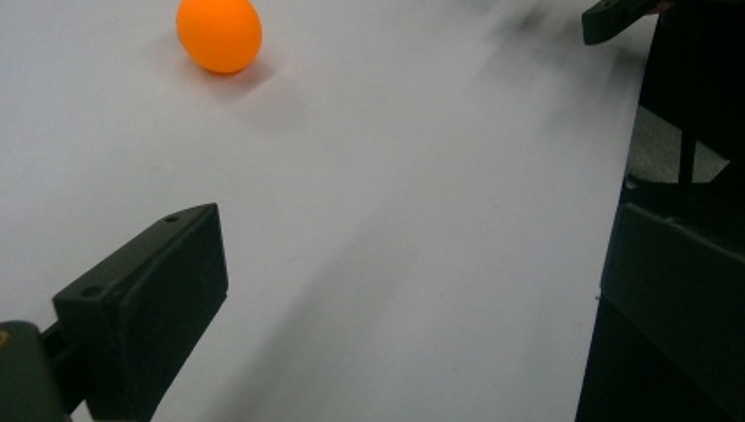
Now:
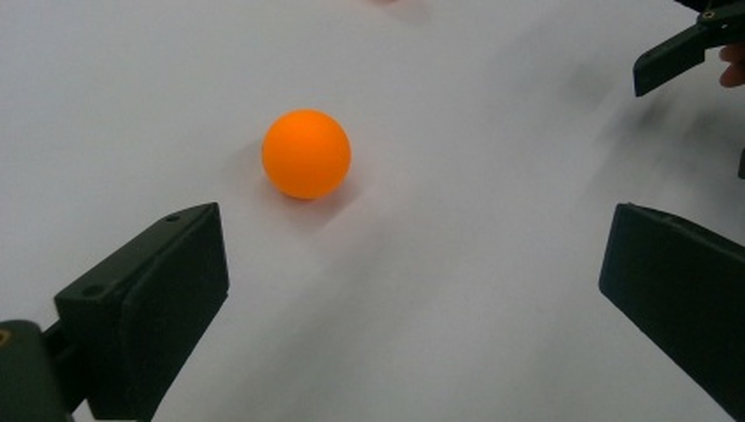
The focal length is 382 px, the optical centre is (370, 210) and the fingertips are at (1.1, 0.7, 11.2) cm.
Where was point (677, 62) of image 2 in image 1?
out of view
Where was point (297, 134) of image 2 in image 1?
[211, 10]
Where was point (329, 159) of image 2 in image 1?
[243, 35]
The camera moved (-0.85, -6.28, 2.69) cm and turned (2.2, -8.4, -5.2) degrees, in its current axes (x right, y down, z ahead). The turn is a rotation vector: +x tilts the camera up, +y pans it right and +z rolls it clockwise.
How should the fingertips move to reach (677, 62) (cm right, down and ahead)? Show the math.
Match in image 1: out of view, so can't triangulate
Estimated depth ~ 21.9 cm
Right of the camera ~ 17.8 cm
Down from the camera ~ -8.6 cm
Offset = (right, down, depth) - fingertips = (17.8, -8.6, 21.9) - (1.1, 0.7, 11.2) = (16.7, -9.3, 10.7) cm
Between the fingers? no
